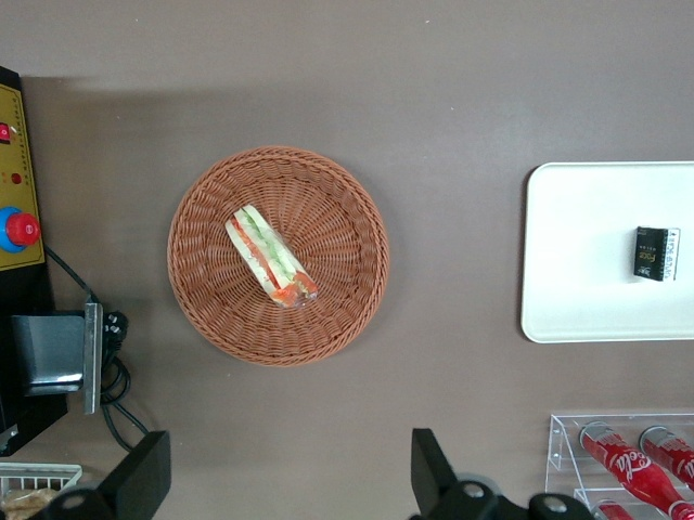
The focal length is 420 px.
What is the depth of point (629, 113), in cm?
60.2
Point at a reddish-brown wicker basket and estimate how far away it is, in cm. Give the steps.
Position in the image: (309, 199)
Endpoints: (168, 256), (388, 256)
Size in pixels = 388 - 168 = 220 px
Actual size ~ 29.0 cm
Depth = focal length * actual size / size in pixels = 420 * 29.0 / 220 = 55.4 cm
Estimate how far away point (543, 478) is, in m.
0.663
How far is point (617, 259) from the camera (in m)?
0.624
